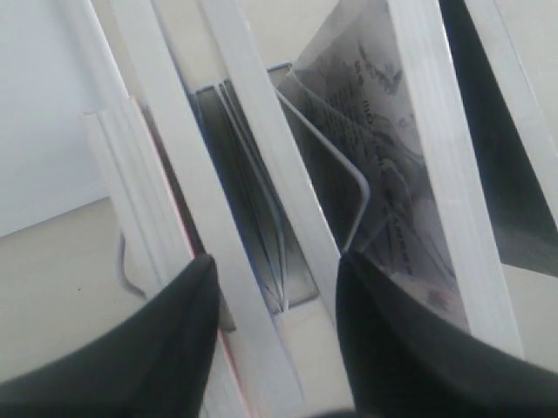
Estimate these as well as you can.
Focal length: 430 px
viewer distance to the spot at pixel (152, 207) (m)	0.12
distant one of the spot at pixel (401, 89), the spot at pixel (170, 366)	spot at pixel (401, 89)
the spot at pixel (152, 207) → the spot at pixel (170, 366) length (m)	0.06
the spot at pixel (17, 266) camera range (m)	0.32
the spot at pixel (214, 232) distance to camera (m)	0.12
